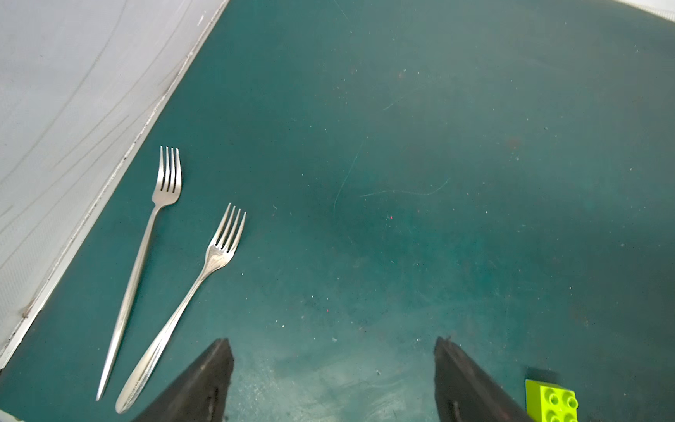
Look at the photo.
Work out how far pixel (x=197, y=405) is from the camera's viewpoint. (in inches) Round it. It's about 3 inches away.
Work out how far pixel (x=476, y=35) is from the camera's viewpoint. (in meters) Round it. Estimated at 0.36 meters.
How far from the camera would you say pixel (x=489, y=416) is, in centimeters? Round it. Pixel (x=489, y=416) sits about 6 centimeters away.
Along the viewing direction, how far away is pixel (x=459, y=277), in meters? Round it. Estimated at 0.27 meters.
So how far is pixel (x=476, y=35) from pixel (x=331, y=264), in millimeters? ~355 millimeters
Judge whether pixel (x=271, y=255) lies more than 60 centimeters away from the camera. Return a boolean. false
